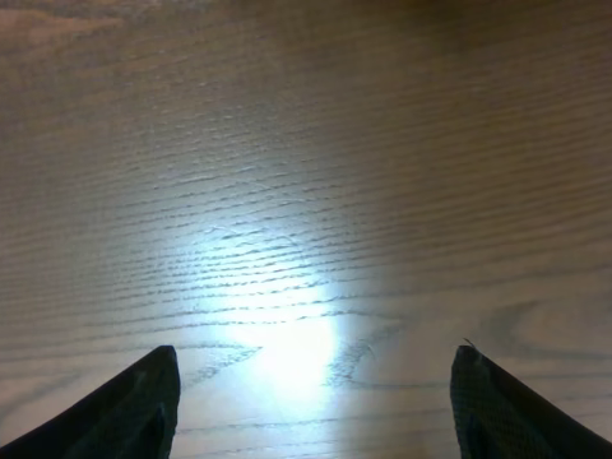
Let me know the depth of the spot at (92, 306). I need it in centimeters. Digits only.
23.5
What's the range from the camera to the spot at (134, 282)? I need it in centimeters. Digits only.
23.0
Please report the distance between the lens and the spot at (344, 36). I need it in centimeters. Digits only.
18.8
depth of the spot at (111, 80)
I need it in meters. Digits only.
0.194
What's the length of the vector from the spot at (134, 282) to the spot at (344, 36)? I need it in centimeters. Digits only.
16.8
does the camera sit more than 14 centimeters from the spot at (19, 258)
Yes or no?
Yes.
